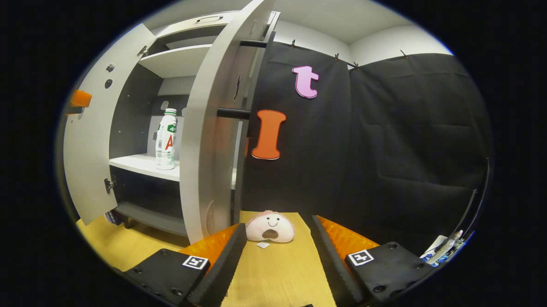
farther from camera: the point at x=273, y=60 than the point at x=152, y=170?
yes

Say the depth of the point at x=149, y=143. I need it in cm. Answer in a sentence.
The depth of the point at x=149, y=143 is 52.9 centimeters.

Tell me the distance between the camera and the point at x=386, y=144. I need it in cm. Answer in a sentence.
The distance between the camera and the point at x=386, y=144 comes out to 74.9 centimeters.

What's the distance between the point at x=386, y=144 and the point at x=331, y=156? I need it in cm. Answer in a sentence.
From the point at x=386, y=144 to the point at x=331, y=156 it is 40.8 centimeters.

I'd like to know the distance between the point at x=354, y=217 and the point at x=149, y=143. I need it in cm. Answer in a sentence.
The point at x=354, y=217 and the point at x=149, y=143 sit about 140.1 centimeters from each other.

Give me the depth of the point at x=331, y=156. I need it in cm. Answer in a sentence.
From the viewpoint of this photo, the point at x=331, y=156 is 95.9 centimeters away.

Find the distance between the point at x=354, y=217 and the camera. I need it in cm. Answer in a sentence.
From the viewpoint of this photo, the point at x=354, y=217 is 87.8 centimeters away.

